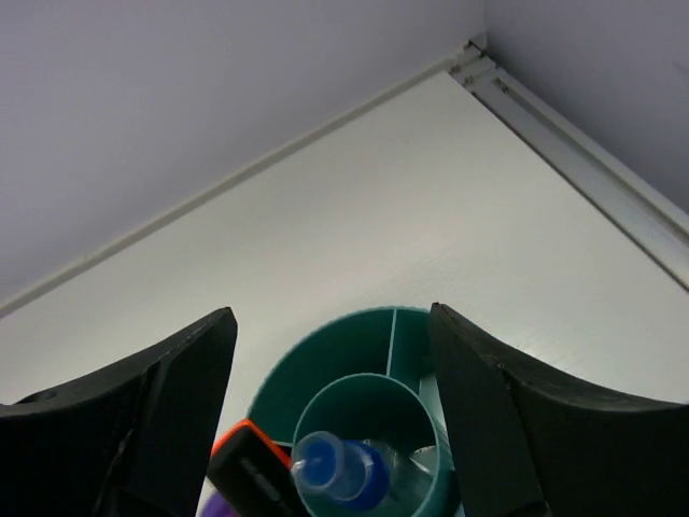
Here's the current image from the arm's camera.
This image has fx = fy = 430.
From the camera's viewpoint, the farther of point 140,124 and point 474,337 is point 140,124.
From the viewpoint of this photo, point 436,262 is 338mm away.
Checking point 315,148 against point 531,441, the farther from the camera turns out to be point 315,148.
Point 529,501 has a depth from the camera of 72mm.
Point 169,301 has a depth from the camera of 416mm.
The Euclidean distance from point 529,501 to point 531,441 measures 12mm.
